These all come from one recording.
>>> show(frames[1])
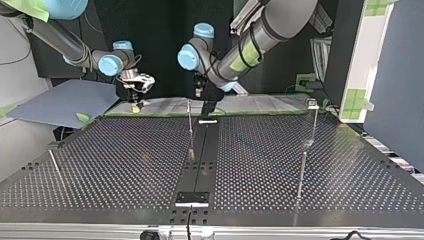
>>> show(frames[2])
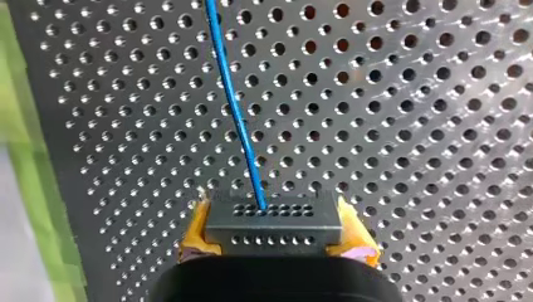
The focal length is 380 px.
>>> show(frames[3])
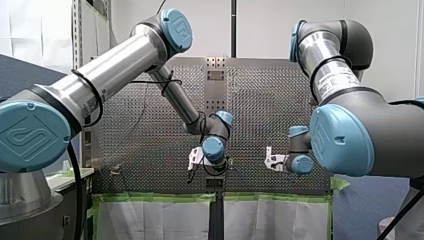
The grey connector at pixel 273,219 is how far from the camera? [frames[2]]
Around 11.2 cm.
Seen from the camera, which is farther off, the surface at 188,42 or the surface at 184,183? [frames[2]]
The surface at 184,183.
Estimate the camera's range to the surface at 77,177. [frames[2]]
Around 32.2 cm.
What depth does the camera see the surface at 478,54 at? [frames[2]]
Around 22.7 cm.
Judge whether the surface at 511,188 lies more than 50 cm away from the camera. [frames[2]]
No.
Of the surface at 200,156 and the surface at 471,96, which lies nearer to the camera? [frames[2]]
The surface at 471,96.
